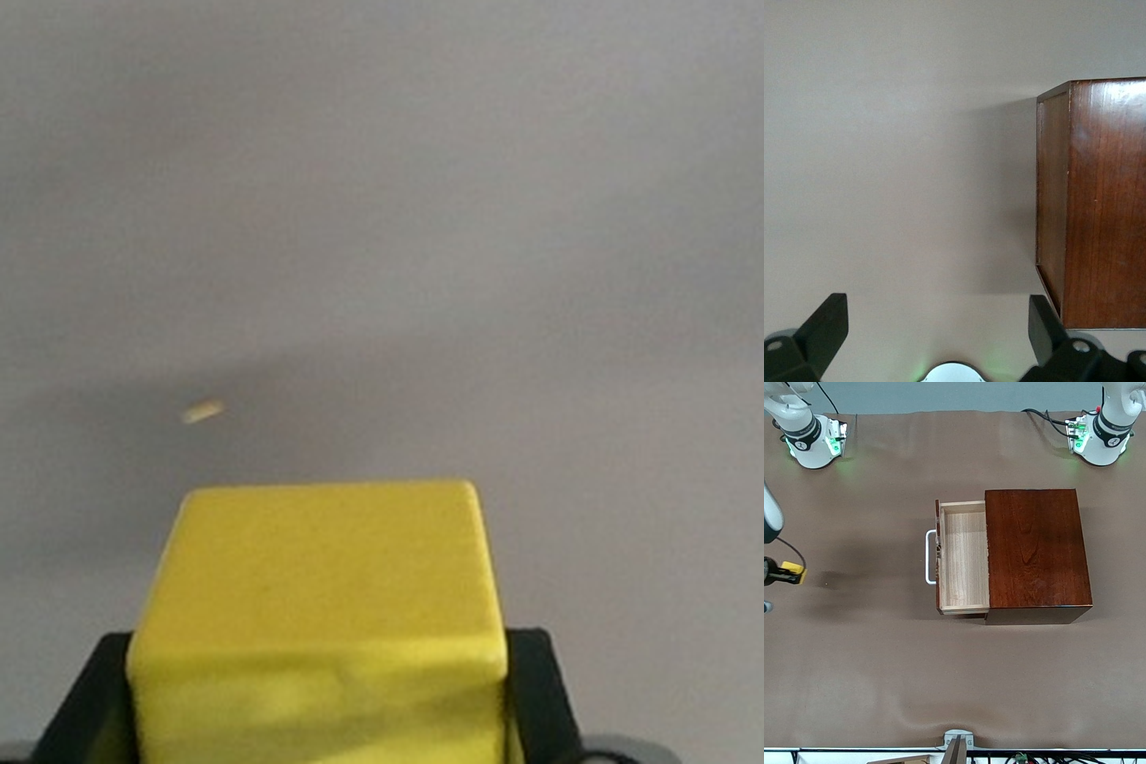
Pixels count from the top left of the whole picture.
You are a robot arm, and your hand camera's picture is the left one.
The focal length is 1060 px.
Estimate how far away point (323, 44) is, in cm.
26.1
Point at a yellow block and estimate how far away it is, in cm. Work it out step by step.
Pixel: (323, 702)
Edge pixels: (134, 721), (511, 704)
Size in the image = sqrt((511 - 134)**2 + (721 - 704)**2) = 377 px
Real size ~ 5.0 cm
Depth = focal length * real size / size in the image = 1060 * 5.0 / 377 = 14.1 cm
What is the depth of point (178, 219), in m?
0.275
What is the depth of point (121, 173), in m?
0.269
